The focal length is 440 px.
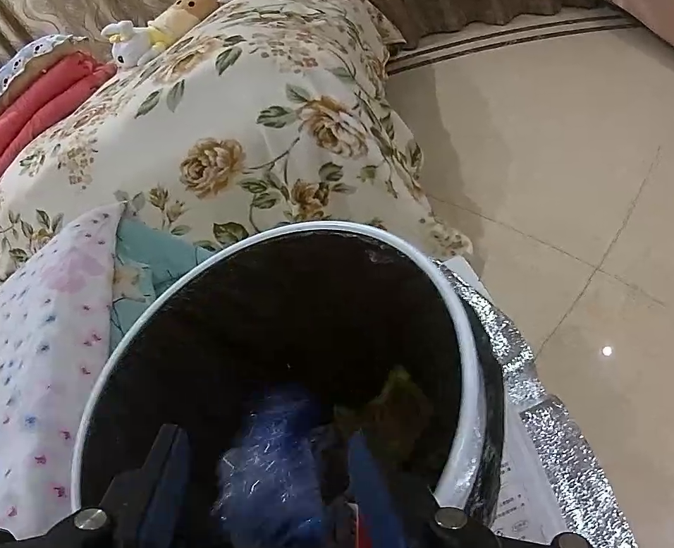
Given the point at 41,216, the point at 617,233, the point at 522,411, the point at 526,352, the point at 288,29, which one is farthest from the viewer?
the point at 41,216

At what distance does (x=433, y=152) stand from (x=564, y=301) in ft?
1.819

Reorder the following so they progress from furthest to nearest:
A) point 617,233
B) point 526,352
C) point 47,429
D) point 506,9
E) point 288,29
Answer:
point 506,9
point 288,29
point 617,233
point 526,352
point 47,429

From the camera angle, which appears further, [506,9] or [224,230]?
[506,9]

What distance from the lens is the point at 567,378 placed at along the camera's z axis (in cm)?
55.9

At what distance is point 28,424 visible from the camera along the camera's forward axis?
185mm

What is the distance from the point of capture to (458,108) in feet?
3.853

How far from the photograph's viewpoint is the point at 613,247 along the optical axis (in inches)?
26.56

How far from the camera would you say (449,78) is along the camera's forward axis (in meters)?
1.325

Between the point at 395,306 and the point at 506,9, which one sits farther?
the point at 506,9

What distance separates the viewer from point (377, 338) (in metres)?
0.249

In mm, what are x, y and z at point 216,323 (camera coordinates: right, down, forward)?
(-72, 29, 252)

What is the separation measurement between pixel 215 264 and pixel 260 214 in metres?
0.657

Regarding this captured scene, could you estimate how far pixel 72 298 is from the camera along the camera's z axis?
0.925ft

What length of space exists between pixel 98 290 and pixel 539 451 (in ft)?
1.299

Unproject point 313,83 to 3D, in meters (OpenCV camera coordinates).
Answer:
(-0.031, -0.339, 0.721)

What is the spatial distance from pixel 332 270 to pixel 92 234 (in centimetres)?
26.1

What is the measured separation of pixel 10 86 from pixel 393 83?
1.292 m

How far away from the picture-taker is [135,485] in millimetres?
80

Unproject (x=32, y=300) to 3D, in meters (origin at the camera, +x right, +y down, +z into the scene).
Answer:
(-0.241, 0.015, 0.284)

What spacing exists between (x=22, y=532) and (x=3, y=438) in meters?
0.073

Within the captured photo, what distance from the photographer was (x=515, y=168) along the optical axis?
912mm

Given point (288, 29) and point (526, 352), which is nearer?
point (526, 352)
